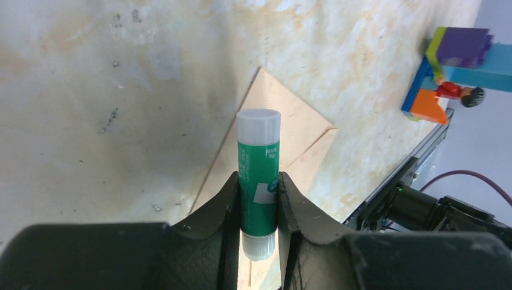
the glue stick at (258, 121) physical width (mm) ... 17
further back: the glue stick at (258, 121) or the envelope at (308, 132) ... envelope
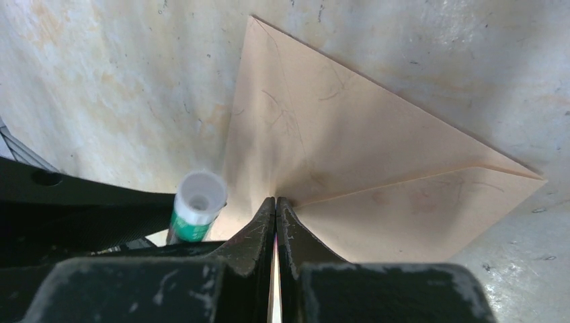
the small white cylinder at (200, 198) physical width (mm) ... 18
